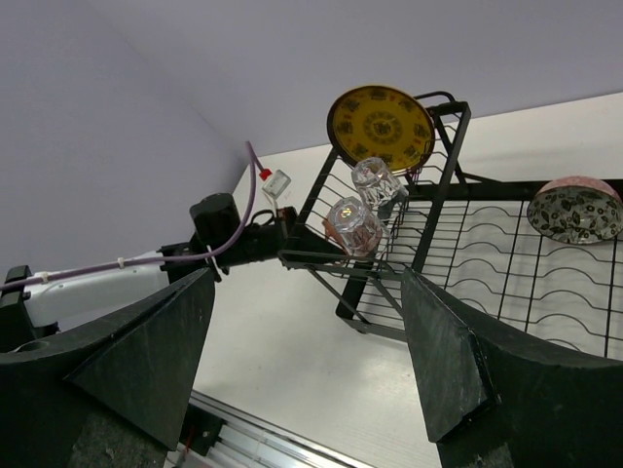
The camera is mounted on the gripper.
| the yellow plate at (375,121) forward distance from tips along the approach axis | 371 millimetres |
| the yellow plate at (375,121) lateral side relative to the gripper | Right |
